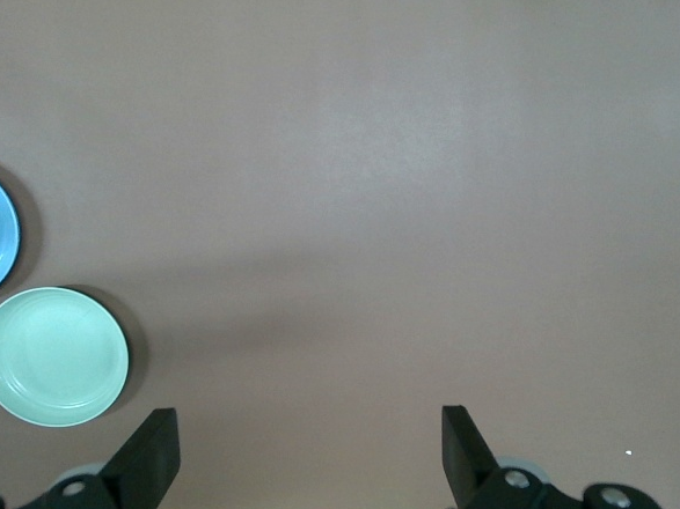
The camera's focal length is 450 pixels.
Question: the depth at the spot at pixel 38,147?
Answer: 0.594 metres

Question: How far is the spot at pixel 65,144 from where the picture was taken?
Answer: 0.594 metres

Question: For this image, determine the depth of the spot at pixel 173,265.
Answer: 0.623 metres

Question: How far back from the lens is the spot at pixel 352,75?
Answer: 0.592 metres

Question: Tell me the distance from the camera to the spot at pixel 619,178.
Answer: 0.624 metres

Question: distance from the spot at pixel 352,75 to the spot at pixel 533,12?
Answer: 0.255 metres

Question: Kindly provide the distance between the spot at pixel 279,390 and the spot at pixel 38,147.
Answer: 0.469 metres

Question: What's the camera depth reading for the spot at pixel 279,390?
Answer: 0.656 metres

